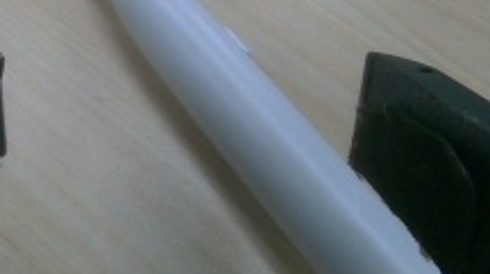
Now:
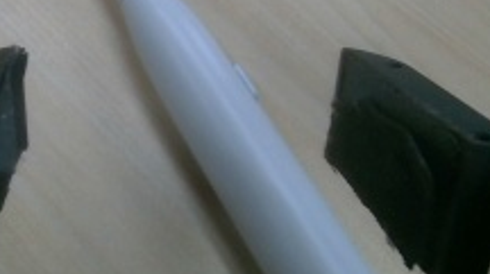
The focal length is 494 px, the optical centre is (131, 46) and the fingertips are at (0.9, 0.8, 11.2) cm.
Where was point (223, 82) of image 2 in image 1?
[215, 44]
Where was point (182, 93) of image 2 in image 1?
[176, 59]
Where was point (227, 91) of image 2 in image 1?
[221, 52]
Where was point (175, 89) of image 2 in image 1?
[168, 56]
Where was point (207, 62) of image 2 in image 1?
[196, 25]
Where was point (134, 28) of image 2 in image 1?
[120, 6]
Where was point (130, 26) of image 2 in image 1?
[116, 5]
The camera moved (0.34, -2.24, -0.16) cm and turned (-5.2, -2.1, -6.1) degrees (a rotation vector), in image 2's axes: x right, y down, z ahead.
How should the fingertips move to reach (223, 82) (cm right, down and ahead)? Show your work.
Same point in image 1: (215, 44)
Lens distortion: small
Corrected for the turn = (215, 44) rotated by (5.2, 2.1, 6.1) degrees = (236, 9)
Parallax in y = 9 - 82 = -73 px
Pixels from centre = 9 - 46 = -37 px
Depth = (focal length * move down - pixels from centre * move ahead) / parallax = (494 * (-2.24) - (-37) * (-0.16)) / (-73) = (-1106.56 - 5.92) / (-73) = -1112.48 / (-73) = 15.2 cm
Right of the camera = (x - centre x) * depth / focal length = (223 - 131) * 15.2 / 494 = 2.8 cm
Down from the camera = (y - centre y) * depth / focal length = (82 - 46) * 15.2 / 494 = 1.1 cm
Offset = (right, down, depth) - fingertips = (2.8, 1.1, 15.2) - (0.9, 0.8, 11.2) = (1.9, 0.3, 4.0) cm
Between the fingers? no
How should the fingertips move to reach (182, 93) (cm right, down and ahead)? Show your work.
Same point in image 1: (176, 59)
Lens distortion: small
Corrected for the turn = (176, 59) rotated by (5.2, 2.1, 6.1) degrees = (195, 20)
Parallax in y = 20 - 93 = -73 px
Pixels from centre = 20 - 46 = -26 px
Depth = (focal length * move down - pixels from centre * move ahead) / parallax = (494 * (-2.24) - (-26) * (-0.16)) / (-73) = (-1106.56 - 4.16) / (-73) = -1110.72 / (-73) = 15.2 cm
Right of the camera = (x - centre x) * depth / focal length = (182 - 131) * 15.2 / 494 = 1.6 cm
Down from the camera = (y - centre y) * depth / focal length = (93 - 46) * 15.2 / 494 = 1.4 cm
Offset = (right, down, depth) - fingertips = (1.6, 1.4, 15.2) - (0.9, 0.8, 11.2) = (0.7, 0.6, 4.0) cm
Between the fingers? no
